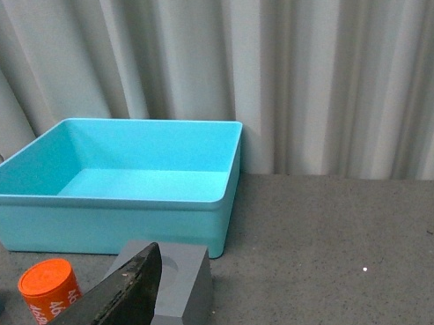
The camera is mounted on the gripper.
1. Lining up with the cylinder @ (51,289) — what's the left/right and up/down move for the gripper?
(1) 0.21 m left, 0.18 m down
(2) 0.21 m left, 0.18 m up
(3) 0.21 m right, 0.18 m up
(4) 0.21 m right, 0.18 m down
(1)
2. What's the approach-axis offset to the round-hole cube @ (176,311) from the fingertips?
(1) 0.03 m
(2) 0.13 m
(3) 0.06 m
(2)
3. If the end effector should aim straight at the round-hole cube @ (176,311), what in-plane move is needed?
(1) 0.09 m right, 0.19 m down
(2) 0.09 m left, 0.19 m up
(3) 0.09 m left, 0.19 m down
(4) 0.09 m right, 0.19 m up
(3)
